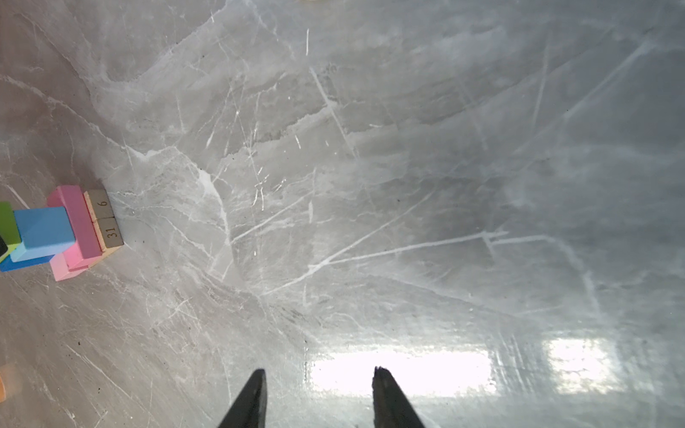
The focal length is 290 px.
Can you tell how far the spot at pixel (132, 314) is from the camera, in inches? approximately 9.6 inches
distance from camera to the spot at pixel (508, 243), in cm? approximately 12.7 centimeters
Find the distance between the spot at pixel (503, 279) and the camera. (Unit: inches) approximately 5.1 inches
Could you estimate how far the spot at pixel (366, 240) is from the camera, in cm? approximately 15.1 centimeters
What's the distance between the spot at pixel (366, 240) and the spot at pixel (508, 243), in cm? approximately 6.2 centimeters
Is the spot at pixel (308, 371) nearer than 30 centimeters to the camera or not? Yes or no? yes
